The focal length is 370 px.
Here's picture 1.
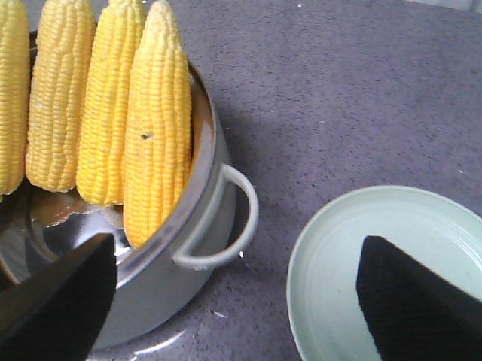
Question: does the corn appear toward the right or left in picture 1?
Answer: left

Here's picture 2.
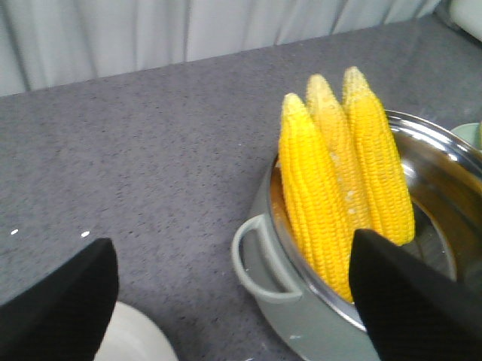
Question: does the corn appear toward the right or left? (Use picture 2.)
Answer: right

